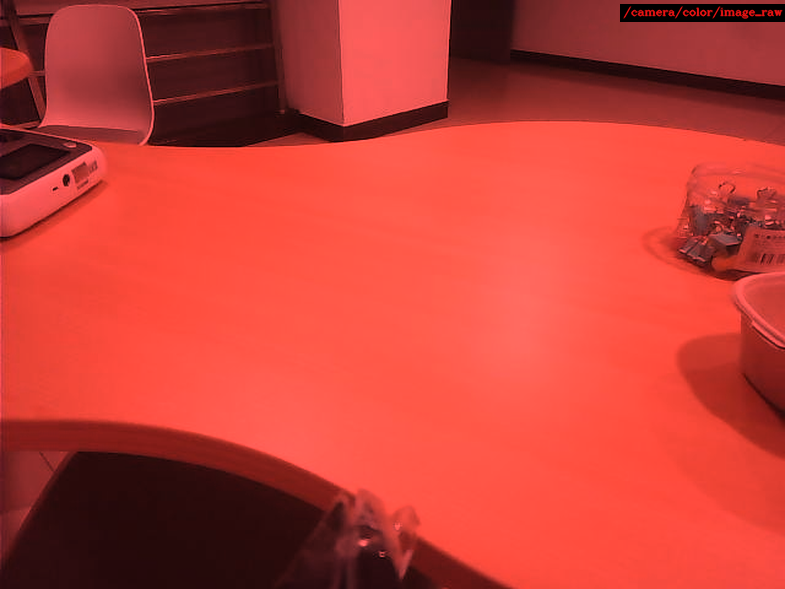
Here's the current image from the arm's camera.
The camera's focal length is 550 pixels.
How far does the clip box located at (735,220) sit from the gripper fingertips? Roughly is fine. 440 mm
